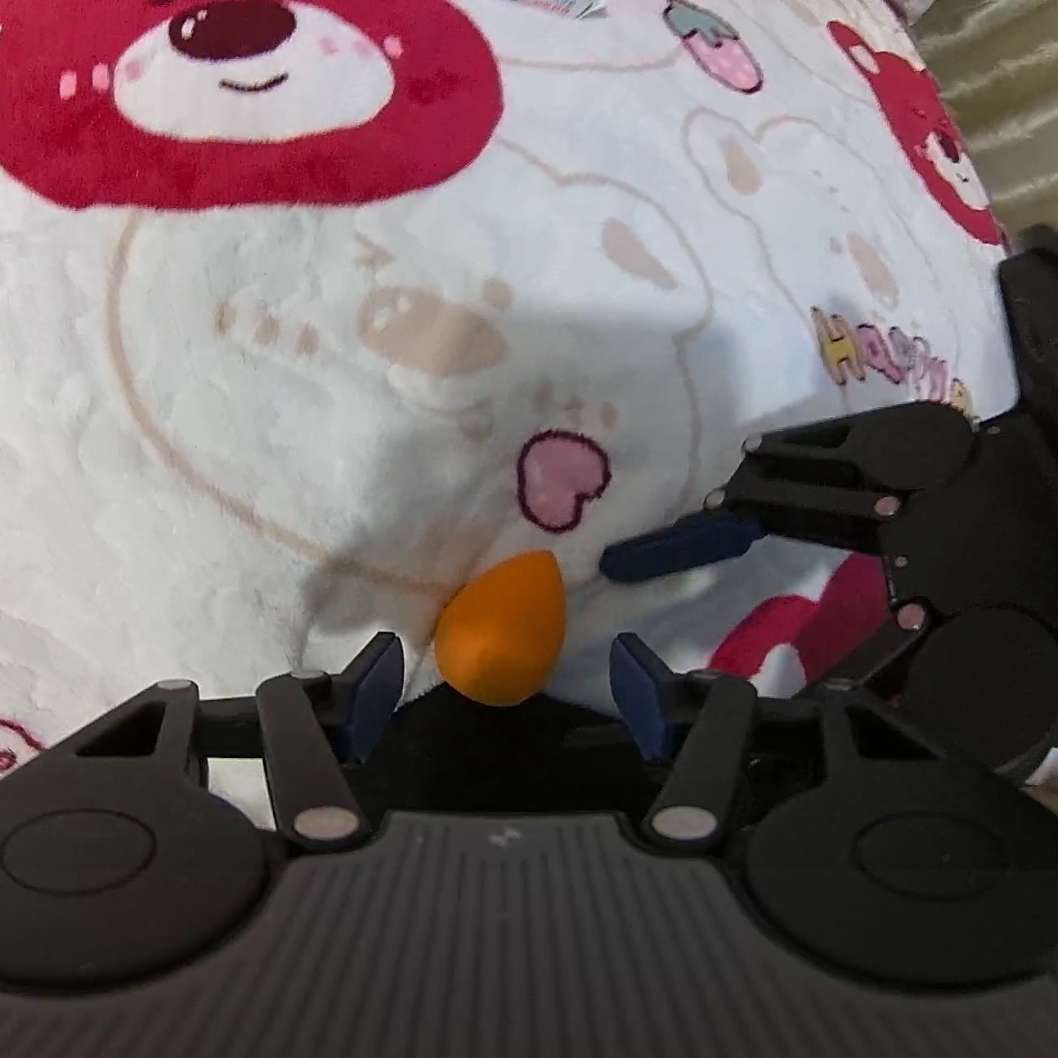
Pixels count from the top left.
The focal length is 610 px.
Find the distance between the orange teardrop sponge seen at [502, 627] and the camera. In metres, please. 0.179 m.
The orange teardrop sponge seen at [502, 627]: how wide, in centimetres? 4.6 cm.
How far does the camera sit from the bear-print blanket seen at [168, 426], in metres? 0.163 m.
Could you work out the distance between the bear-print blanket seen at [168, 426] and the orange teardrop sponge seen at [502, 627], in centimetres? 11.8 cm.
